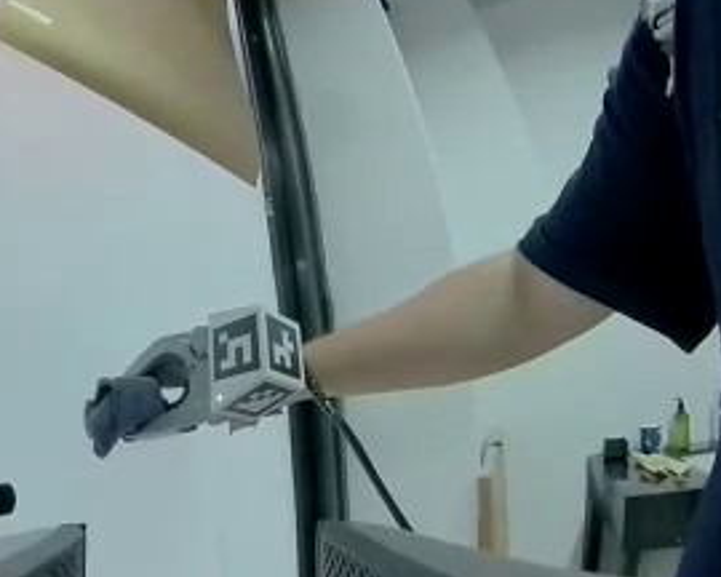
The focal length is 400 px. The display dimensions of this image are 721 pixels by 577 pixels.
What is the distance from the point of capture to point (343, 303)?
3.000ft

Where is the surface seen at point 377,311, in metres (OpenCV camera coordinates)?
(0.038, 0.048, 0.901)

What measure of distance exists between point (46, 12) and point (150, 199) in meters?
0.290

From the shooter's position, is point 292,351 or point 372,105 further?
point 372,105

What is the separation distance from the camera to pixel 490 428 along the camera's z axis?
3.831 ft

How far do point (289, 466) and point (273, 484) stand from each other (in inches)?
2.86

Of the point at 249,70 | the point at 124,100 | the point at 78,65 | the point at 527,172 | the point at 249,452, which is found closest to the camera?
the point at 78,65

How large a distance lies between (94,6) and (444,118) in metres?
1.126

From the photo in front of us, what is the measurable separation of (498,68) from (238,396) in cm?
147.4

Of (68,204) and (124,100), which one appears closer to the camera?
(68,204)

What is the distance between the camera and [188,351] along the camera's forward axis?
35.1cm

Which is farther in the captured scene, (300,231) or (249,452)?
(300,231)

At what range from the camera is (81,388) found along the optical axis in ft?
1.095

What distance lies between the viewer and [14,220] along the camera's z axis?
0.969 ft

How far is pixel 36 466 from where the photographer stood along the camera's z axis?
0.261 meters

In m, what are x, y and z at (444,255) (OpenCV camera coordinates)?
(0.176, -0.070, 0.901)

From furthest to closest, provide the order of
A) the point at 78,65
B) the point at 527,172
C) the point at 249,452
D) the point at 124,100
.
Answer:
the point at 527,172 > the point at 249,452 > the point at 124,100 > the point at 78,65

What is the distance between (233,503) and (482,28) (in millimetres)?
1641

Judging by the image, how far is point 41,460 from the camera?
26.9cm

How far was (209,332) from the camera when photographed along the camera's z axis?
33.9 centimetres

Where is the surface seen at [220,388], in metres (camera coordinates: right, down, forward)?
(-0.111, 0.082, 0.310)

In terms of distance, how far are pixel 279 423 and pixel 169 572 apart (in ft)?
1.177

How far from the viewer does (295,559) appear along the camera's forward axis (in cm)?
69.8
